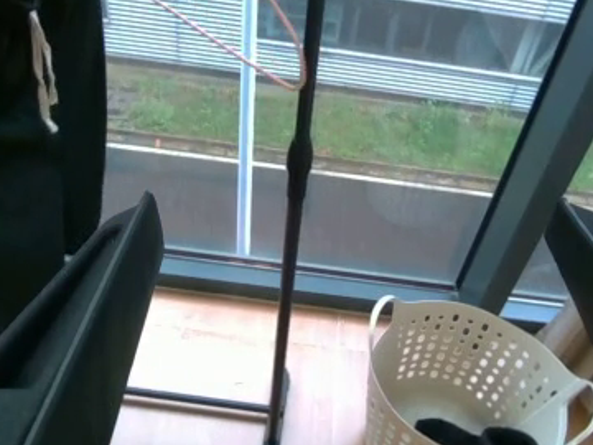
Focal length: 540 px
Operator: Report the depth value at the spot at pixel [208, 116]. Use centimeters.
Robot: about 132.2 cm
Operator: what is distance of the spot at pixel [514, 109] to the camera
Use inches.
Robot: about 48.1 in
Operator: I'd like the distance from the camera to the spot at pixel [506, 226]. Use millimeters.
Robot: about 1327 mm
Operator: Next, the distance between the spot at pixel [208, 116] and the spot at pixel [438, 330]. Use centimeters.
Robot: about 75.7 cm
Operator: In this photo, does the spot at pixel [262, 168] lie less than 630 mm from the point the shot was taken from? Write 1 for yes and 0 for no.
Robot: 0
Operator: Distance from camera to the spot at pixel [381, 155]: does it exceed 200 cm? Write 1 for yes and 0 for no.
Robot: 0
